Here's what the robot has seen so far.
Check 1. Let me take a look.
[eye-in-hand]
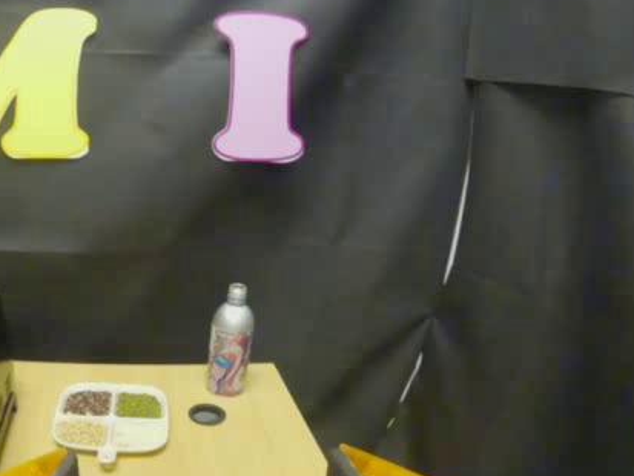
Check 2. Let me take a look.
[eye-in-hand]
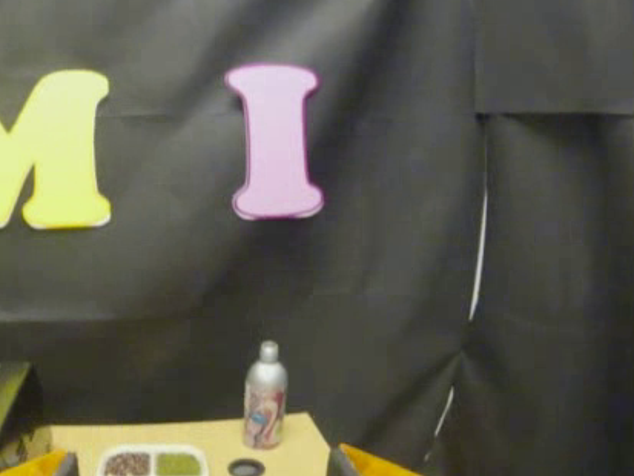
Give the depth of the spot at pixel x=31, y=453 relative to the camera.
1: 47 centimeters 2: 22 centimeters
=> 1
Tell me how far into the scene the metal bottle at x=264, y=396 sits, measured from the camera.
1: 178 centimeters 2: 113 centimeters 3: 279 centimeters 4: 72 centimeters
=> 4
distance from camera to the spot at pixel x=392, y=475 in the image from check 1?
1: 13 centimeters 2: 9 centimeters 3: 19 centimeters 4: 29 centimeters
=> 1
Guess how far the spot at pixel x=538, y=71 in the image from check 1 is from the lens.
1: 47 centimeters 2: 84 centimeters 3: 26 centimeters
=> 2
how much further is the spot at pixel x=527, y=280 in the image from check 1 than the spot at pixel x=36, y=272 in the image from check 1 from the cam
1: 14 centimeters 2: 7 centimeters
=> 1
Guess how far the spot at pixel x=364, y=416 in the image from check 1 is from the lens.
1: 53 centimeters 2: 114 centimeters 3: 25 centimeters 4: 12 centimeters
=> 2
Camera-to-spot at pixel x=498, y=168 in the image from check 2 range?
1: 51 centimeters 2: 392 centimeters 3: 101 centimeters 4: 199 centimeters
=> 3
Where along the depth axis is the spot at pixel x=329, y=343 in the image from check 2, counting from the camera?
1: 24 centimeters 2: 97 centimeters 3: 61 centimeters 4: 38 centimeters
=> 2
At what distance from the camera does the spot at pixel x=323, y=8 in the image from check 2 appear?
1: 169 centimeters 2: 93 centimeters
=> 2
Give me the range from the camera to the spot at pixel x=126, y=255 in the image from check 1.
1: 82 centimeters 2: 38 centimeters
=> 1
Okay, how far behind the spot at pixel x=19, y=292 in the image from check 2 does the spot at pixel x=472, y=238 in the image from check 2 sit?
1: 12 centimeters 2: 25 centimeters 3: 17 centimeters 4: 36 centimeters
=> 4
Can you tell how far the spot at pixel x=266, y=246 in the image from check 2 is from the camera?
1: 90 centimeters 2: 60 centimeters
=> 1
